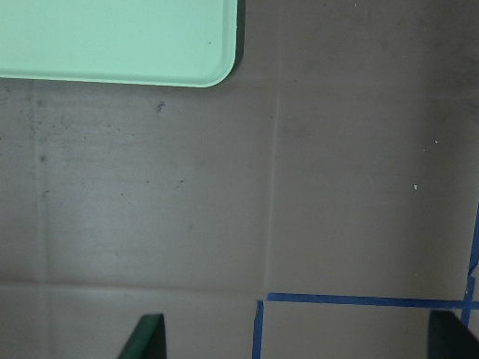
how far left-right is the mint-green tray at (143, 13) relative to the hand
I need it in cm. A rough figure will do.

left 13

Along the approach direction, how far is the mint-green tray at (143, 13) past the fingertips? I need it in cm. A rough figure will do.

29

